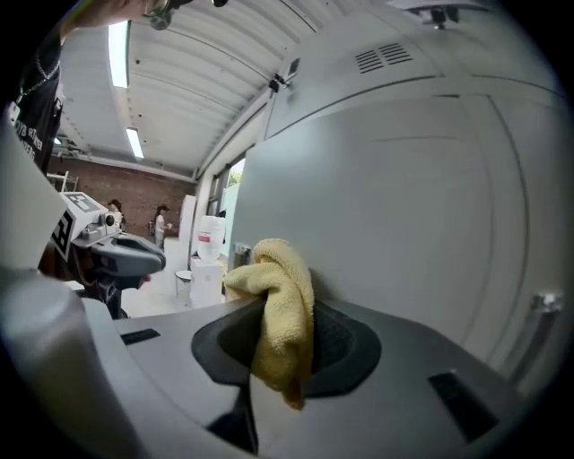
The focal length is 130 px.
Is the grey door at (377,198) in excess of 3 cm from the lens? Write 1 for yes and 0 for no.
1
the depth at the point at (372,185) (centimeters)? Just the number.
8.2
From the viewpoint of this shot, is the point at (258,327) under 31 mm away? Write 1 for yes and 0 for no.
0
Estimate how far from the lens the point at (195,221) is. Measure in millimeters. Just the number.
3252
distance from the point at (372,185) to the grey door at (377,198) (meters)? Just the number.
0.010
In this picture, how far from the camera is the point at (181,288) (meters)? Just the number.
1.879
